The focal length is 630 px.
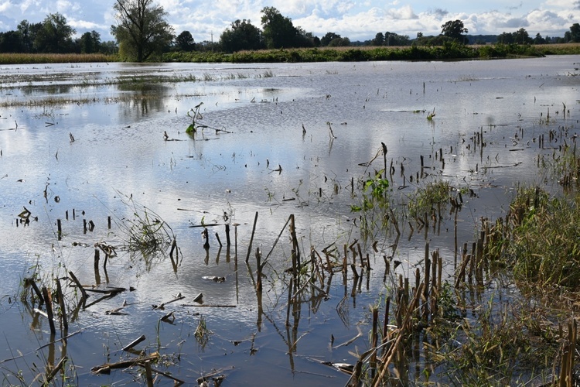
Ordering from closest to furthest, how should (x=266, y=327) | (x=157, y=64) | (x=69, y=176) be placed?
(x=266, y=327) < (x=69, y=176) < (x=157, y=64)

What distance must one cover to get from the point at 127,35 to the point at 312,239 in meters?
68.4

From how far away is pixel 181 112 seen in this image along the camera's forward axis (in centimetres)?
1784

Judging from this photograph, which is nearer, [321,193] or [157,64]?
[321,193]

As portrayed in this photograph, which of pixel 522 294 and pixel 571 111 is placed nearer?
pixel 522 294

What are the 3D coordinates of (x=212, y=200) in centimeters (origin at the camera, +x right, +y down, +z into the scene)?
(-100, 9, 812)

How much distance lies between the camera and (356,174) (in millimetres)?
9336

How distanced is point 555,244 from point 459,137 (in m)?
7.55

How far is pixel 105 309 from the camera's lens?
4977 millimetres

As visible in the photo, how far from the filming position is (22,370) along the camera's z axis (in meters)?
4.07

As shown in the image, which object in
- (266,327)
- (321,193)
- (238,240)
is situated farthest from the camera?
(321,193)

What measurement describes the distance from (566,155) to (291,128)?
632 centimetres

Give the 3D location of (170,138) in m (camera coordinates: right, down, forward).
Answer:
(-2.52, -1.15, 13.28)

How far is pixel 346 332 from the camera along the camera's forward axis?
14.6 feet

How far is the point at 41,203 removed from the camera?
8.26 m

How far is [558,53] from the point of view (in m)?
62.5

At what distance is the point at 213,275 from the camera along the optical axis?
5.66 m

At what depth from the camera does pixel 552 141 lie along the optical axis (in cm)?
1148

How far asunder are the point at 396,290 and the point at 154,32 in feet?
231

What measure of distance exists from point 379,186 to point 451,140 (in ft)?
15.5

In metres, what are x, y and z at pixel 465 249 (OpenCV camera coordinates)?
(1.42, 0.45, 5.07)

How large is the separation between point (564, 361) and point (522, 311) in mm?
1347

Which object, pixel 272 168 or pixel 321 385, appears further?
pixel 272 168
